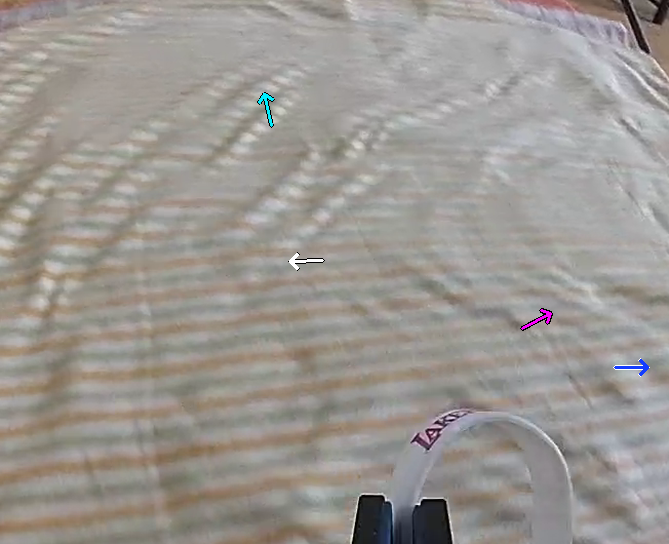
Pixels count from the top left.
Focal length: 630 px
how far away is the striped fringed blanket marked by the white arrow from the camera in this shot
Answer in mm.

279 mm

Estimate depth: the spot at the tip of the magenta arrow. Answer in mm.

276 mm

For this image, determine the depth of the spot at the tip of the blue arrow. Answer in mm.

262 mm

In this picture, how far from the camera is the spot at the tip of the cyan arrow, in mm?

368 mm

